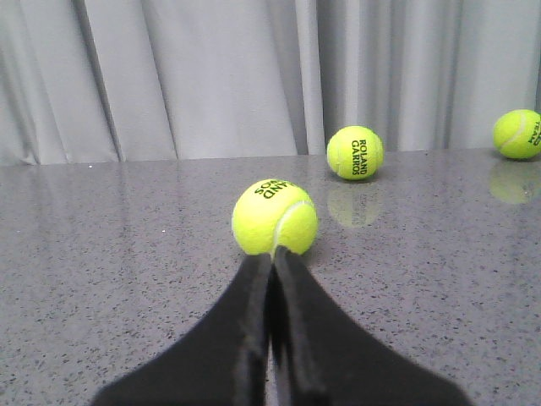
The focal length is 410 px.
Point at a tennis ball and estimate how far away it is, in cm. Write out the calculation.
Pixel: (275, 215)
Edge pixels: (232, 216), (316, 216)
Size in the image = 316 - 232 = 84 px
Actual size ~ 6.6 cm
Depth = focal length * actual size / size in the image = 410 * 6.6 / 84 = 32.2 cm
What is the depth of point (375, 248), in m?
0.35
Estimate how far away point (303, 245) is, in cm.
32.2
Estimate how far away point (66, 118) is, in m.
0.67
